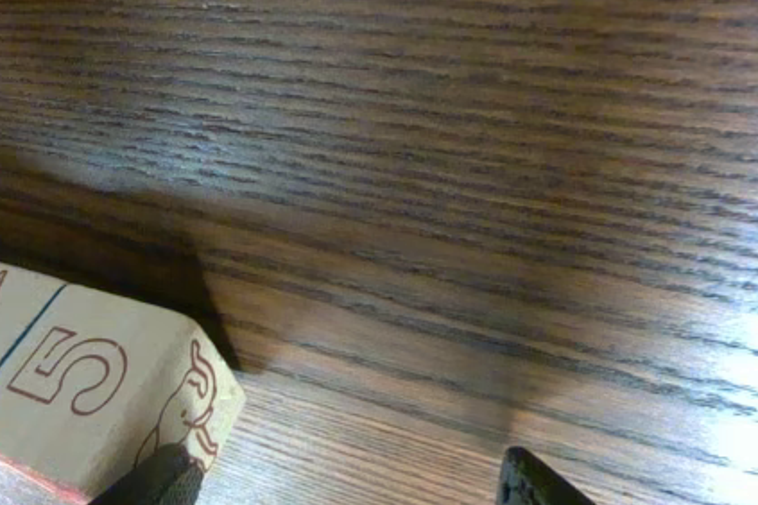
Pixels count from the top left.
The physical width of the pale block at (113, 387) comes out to 4 cm.
